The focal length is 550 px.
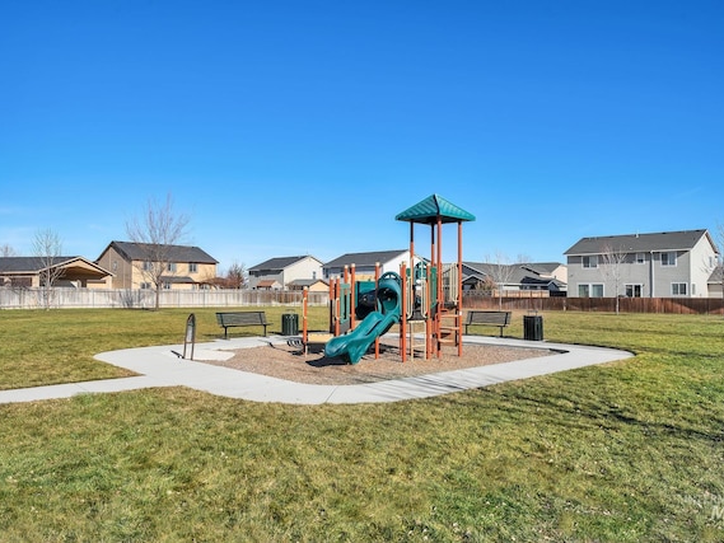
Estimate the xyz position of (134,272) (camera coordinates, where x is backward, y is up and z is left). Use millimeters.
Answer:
(-64864, -167, 26587)

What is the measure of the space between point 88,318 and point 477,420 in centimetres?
2842

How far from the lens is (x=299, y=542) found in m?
3.70

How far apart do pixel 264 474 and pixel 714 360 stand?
11.8 metres

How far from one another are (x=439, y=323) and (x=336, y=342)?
2938 millimetres

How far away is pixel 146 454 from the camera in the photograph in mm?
5539

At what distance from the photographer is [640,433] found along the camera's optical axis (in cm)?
632

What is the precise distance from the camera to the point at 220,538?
376 centimetres

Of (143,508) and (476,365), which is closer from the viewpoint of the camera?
(143,508)

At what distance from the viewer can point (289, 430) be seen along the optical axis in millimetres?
6417

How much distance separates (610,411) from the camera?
743cm

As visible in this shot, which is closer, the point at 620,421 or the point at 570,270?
the point at 620,421

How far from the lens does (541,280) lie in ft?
228

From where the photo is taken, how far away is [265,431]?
638 centimetres

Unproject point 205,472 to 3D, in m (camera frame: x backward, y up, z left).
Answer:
(-5.03, -1.83, 1.42)

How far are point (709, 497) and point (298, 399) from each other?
535cm

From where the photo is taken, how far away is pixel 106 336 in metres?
19.2

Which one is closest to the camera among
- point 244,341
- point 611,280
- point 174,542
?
point 174,542

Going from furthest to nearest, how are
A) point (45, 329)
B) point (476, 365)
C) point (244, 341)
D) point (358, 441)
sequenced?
point (45, 329)
point (244, 341)
point (476, 365)
point (358, 441)

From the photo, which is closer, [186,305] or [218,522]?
[218,522]

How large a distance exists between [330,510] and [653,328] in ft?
75.9

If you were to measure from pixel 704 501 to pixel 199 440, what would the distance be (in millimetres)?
4807

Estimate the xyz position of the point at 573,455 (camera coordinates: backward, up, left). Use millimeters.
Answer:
(-5472, -1857, -2126)
